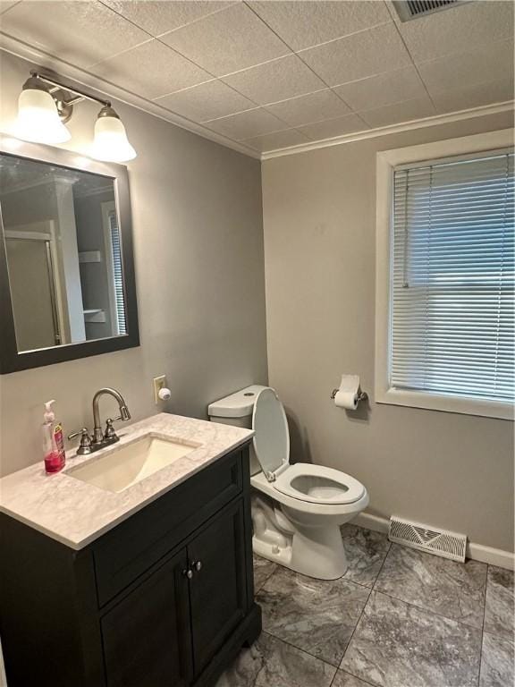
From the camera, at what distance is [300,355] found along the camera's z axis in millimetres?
2635

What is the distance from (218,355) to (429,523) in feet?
5.06

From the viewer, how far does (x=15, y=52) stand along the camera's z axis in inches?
50.9

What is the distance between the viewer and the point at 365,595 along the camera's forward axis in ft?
6.59

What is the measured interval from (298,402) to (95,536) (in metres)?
1.79

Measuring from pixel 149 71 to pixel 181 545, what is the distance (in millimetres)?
1659

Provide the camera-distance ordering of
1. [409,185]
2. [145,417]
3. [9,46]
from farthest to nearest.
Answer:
[409,185], [145,417], [9,46]

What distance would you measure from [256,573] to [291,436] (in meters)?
0.86

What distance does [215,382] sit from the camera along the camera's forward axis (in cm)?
227

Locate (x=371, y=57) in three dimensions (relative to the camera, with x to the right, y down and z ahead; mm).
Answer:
(399, -1000, 1438)

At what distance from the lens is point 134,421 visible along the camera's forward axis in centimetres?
179

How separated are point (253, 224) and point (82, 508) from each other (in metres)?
1.89

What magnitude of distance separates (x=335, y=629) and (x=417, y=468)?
0.95 metres

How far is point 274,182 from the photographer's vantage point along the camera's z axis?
255cm

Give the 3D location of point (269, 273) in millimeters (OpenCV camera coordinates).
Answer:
(78, -455, 2664)

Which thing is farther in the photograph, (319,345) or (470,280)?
(319,345)

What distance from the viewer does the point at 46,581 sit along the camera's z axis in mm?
1120

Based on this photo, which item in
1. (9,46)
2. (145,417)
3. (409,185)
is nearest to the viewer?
(9,46)

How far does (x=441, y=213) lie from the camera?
7.00 ft

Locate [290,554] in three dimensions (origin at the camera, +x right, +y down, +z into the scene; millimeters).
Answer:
(177, 1144, 2232)

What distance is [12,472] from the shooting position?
136cm

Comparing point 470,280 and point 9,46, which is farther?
point 470,280
